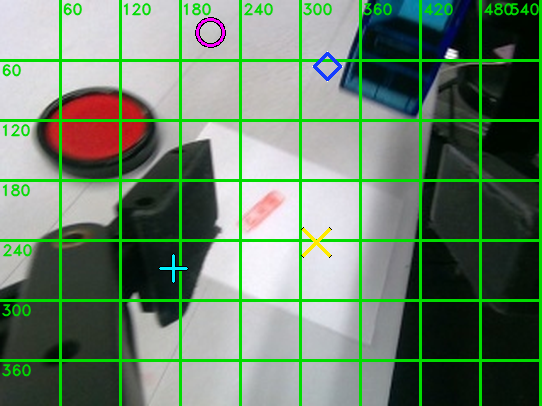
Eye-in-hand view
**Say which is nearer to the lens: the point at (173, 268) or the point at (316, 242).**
point at (173, 268)

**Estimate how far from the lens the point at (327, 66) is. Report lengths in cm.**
32.1

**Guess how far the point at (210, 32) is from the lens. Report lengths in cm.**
32.3

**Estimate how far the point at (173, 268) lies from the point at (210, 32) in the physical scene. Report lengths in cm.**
28.9

